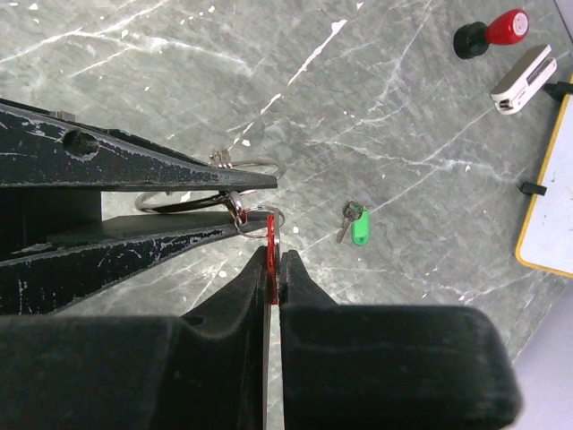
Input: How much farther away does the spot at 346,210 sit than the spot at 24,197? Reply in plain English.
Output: The difference in camera distance, the spot at 346,210 minus the spot at 24,197, is 30.7 cm.
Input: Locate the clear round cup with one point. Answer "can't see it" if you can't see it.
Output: can't see it
